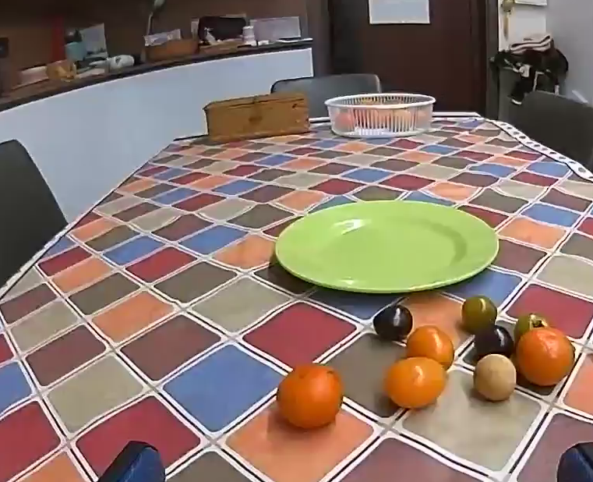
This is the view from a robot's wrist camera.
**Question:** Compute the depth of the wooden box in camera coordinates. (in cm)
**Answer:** Roughly 115.5 cm

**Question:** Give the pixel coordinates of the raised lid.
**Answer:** No raised lid visible

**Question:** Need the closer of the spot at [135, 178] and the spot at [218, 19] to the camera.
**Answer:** The spot at [135, 178]

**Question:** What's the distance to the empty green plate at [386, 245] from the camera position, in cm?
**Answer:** Roughly 48.9 cm

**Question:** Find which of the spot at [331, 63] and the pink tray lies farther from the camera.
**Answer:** Not found

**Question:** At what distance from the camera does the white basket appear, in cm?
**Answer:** Roughly 102.7 cm

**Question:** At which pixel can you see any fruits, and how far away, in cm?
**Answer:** [428, 352], 29.2 cm

